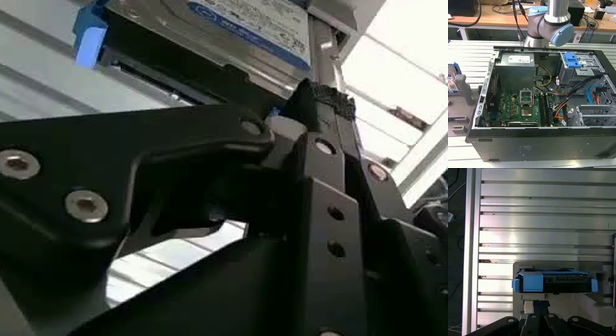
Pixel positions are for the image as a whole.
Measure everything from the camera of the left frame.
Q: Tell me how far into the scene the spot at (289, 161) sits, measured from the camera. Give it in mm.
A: 115 mm
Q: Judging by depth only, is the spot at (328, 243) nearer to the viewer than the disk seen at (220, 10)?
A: Yes
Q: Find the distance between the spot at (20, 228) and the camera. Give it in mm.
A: 73 mm
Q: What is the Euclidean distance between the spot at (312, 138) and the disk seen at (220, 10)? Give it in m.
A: 0.11 m
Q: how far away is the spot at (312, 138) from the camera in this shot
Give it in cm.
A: 12 cm
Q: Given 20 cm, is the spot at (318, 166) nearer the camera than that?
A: Yes
